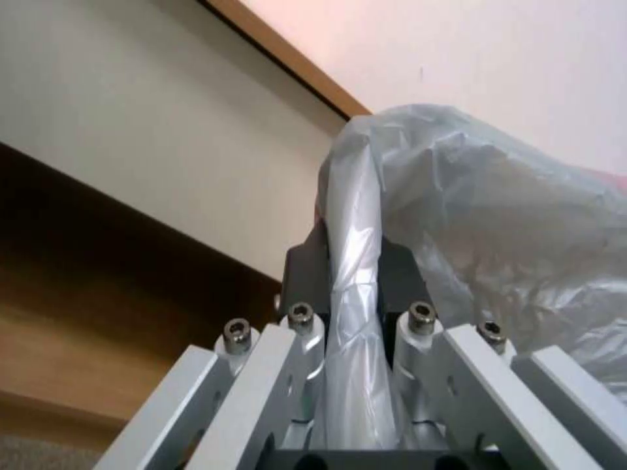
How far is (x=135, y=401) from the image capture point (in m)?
0.404

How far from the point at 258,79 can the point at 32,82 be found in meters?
0.166

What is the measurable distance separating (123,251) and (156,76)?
39.7cm

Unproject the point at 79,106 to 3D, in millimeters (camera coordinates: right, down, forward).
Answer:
(-181, -74, 245)

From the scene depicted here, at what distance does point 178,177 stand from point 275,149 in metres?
0.086

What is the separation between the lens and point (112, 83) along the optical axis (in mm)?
244

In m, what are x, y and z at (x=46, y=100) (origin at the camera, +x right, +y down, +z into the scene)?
(-0.202, -0.076, 0.240)

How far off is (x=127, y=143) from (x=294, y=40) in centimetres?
38.1

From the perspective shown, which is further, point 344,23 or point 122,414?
point 344,23

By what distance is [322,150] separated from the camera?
296 millimetres

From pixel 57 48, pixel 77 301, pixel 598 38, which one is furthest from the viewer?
pixel 598 38

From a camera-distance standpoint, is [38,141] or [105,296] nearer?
[38,141]

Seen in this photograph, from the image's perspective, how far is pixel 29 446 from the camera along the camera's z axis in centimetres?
36.6

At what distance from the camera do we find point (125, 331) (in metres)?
0.464

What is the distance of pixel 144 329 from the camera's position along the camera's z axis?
484 millimetres

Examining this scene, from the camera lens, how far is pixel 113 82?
0.800ft

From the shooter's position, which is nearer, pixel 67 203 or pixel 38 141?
pixel 38 141

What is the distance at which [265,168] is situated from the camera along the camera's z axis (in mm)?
291

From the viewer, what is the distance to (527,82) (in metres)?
0.672

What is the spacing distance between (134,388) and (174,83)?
0.317 metres

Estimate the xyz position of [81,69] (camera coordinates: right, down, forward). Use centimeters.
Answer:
(-17.3, -9.2, 23.7)

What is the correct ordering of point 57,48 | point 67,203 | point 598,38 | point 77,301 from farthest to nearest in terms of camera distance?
point 598,38 → point 67,203 → point 77,301 → point 57,48

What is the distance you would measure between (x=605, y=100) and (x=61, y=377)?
1092mm
